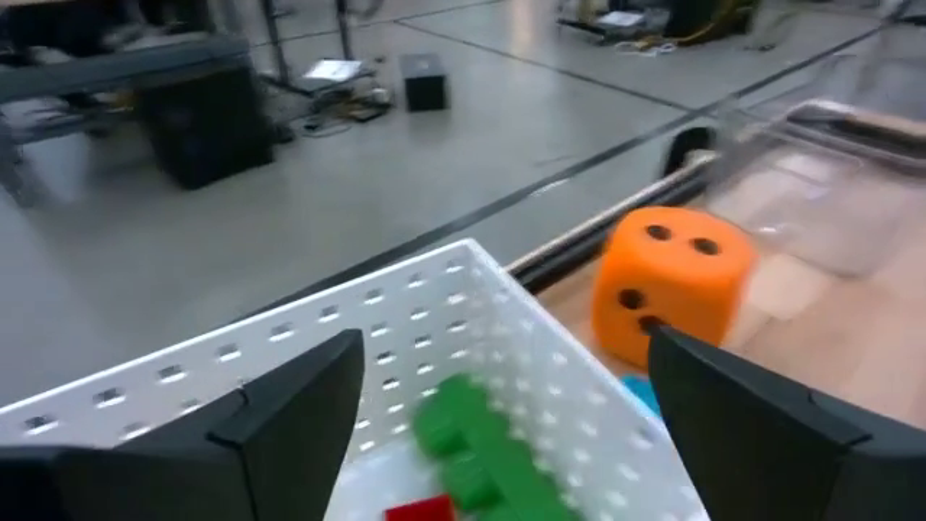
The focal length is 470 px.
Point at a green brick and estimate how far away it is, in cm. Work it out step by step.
Pixel: (470, 443)
Opposite edges: (450, 495), (525, 441)
Apparent size = sqrt((525 - 450)^2 + (495 - 441)^2) = 92 px
True size ≈ 4.5 cm
Distance from the camera = focal length * true size / apparent size = 470 * 4.5 / 92 = 23.0 cm
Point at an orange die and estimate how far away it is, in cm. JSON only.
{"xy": [669, 284], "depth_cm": 26.5}
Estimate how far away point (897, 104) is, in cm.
53.0
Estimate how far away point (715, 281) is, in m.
0.26
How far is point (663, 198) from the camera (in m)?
0.45
